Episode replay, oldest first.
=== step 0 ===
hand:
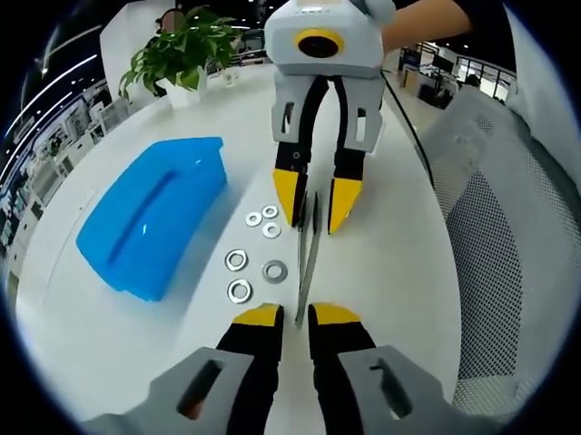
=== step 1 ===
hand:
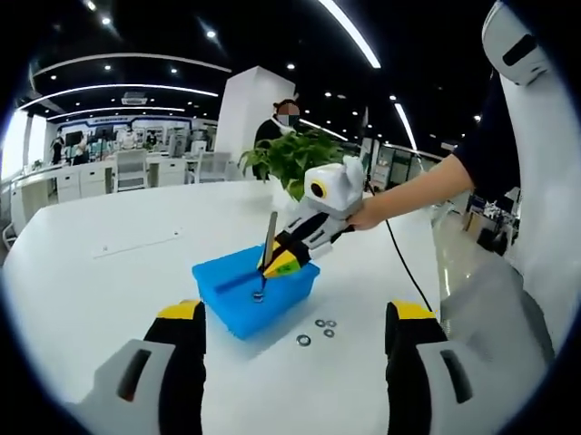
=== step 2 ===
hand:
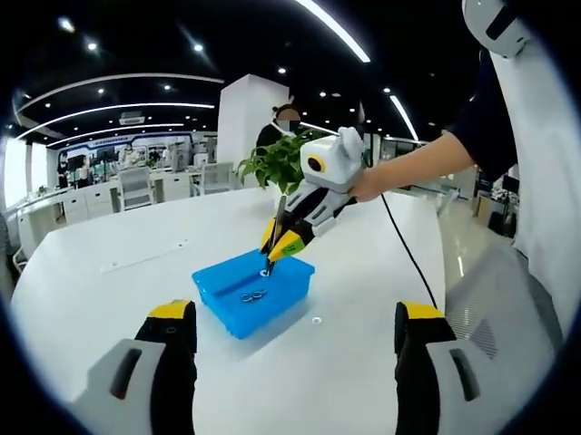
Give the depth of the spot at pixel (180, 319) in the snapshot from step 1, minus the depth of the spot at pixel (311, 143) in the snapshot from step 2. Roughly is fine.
-165 mm

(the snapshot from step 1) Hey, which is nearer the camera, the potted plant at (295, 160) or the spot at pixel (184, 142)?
the potted plant at (295, 160)

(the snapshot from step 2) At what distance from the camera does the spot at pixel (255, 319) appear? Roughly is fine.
224 mm

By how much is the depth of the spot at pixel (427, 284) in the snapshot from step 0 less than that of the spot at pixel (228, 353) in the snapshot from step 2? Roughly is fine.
62 mm

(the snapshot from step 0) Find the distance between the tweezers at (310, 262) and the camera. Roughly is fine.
144 mm

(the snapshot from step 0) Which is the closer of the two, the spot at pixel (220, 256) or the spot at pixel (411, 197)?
the spot at pixel (220, 256)

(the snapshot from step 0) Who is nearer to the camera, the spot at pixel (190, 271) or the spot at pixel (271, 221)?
the spot at pixel (190, 271)

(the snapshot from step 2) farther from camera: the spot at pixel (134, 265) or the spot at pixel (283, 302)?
the spot at pixel (134, 265)

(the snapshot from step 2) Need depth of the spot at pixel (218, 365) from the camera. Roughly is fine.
164 mm

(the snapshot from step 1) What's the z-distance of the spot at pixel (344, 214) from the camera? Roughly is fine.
253 mm

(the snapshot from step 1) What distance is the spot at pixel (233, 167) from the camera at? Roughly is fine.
2798 mm

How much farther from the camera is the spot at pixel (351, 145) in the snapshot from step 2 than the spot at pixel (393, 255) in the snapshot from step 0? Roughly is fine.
73 mm

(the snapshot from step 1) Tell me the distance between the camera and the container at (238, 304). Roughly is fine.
259 mm

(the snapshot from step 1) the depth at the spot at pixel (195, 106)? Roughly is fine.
4456 mm

